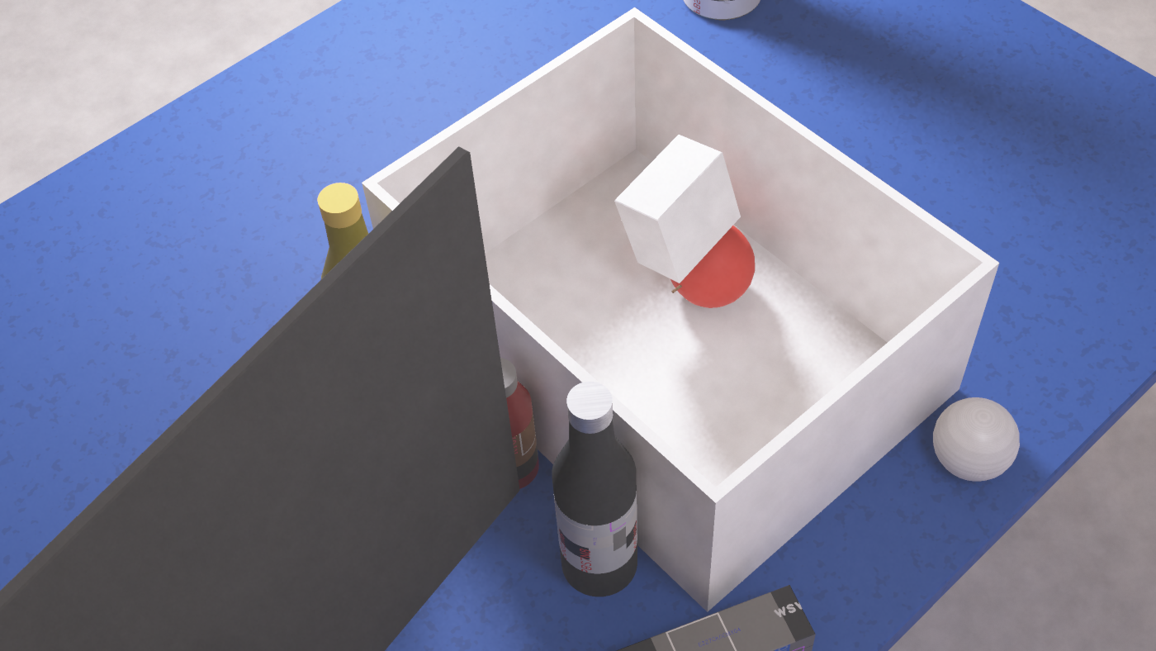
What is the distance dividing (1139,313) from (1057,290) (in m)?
0.071

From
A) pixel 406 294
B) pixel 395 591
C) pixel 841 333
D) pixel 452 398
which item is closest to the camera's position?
pixel 406 294

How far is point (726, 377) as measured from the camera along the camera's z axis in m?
1.204

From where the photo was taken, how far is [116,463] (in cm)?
118.0

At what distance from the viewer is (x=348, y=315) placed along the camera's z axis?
2.431ft

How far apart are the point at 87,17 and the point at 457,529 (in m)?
1.796

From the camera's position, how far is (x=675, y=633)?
3.383ft

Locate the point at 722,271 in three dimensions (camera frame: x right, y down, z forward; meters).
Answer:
(0.123, -0.046, 1.191)

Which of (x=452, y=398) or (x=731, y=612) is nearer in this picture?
(x=452, y=398)

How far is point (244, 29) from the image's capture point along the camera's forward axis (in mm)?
2431

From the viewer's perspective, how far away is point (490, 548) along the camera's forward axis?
1.119m

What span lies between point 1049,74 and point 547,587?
2.438ft

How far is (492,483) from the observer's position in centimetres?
101.2

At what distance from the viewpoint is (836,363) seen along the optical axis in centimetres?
120.7

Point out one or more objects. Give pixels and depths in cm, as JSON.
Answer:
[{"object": "bottle", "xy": [595, 497], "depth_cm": 97.3}]

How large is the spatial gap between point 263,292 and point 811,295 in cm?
49.6

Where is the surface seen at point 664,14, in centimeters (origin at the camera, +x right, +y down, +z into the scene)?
(9.1, -32.9, 148.5)

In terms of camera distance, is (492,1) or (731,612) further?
(492,1)
